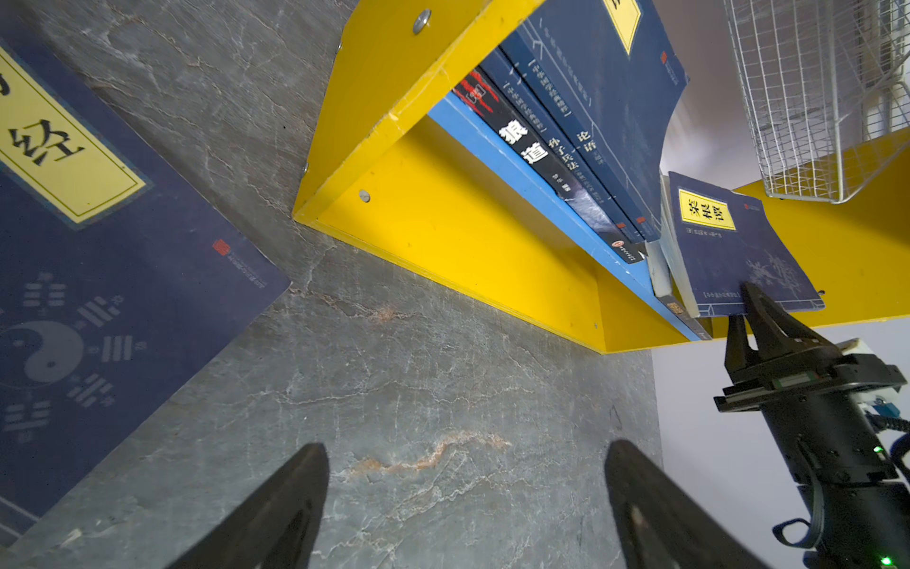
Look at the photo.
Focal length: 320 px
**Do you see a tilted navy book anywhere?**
Yep.

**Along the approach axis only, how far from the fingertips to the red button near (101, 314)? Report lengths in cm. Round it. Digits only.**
Not found.

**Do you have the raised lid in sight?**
Nope.

